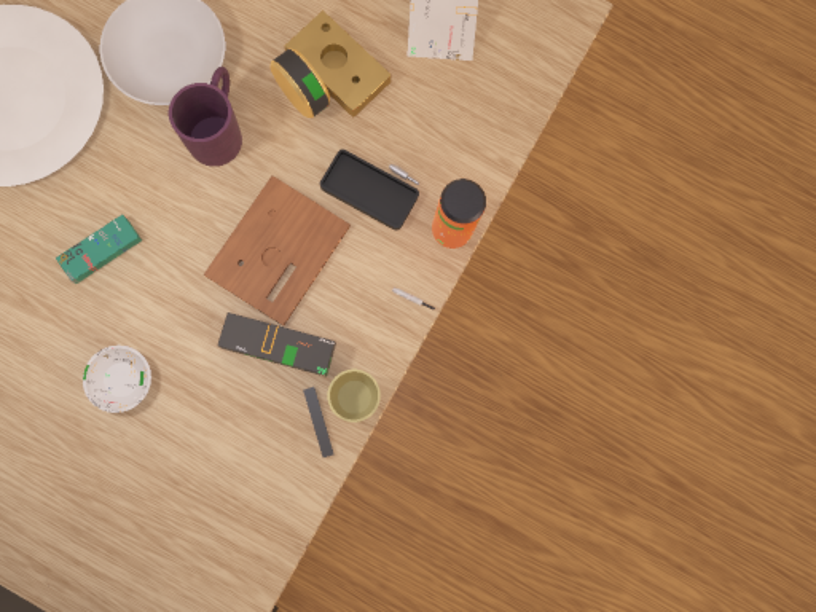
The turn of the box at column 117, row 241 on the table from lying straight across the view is 36 deg.
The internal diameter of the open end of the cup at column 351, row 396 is 57 millimetres.
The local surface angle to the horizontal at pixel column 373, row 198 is 0 deg.
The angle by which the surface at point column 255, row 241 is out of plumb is 90 deg.
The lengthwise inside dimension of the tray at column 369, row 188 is 112 millimetres.
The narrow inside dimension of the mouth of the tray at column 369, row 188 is 52 millimetres.
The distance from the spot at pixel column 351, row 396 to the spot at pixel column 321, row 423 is 50 millimetres.
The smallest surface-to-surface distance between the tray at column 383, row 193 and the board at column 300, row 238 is 20 millimetres.
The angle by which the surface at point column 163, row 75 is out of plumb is 90 deg.
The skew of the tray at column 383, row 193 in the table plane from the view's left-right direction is 29 deg.
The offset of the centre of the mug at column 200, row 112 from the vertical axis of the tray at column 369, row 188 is 212 millimetres.
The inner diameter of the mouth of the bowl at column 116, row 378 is 74 millimetres.
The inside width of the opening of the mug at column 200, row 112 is 66 millimetres.
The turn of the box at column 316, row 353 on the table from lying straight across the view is 15 deg.
